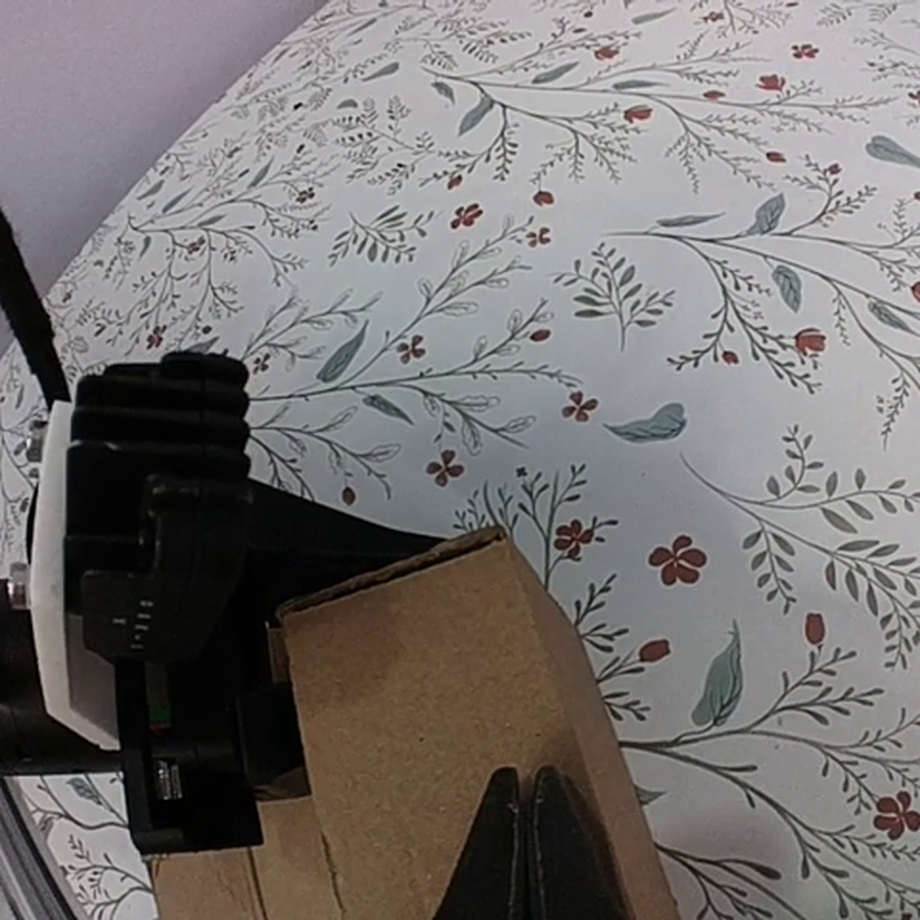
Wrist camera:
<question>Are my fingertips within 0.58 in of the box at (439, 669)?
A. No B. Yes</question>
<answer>A</answer>
